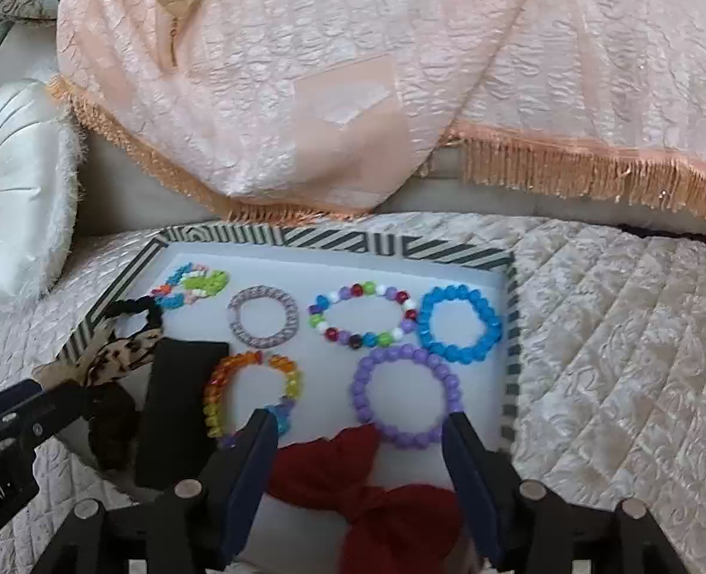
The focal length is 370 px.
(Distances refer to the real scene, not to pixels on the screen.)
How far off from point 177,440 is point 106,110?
1.408ft

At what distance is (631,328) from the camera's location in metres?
0.210

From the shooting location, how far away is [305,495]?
0.484 feet

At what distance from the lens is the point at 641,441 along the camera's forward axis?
15.1 centimetres

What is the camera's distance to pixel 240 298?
278 millimetres

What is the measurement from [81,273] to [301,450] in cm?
42.8

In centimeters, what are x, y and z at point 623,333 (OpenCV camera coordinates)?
(19.7, 2.8, 20.8)

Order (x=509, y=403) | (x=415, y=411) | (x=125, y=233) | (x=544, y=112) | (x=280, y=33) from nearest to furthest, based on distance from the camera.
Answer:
(x=509, y=403)
(x=415, y=411)
(x=544, y=112)
(x=280, y=33)
(x=125, y=233)

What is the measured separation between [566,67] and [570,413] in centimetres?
26.3

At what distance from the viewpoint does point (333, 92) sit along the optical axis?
279 millimetres

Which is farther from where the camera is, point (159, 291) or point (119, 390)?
point (159, 291)

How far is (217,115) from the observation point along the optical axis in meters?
0.329

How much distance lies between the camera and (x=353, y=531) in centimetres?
12.9

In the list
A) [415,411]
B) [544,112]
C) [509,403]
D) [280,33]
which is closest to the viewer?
[509,403]

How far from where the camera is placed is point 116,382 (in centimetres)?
20.2

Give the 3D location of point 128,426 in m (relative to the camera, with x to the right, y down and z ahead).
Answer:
(-0.146, 0.086, 0.189)

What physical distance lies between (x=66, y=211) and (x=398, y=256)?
40.3 centimetres

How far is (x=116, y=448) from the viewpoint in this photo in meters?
0.175

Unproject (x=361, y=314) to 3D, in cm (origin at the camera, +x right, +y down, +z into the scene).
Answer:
(0.6, 1.9, 25.5)

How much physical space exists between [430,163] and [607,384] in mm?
227

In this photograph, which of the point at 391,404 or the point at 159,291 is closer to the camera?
the point at 391,404

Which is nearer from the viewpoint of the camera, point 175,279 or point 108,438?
point 108,438

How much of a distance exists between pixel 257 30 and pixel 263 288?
0.859 feet
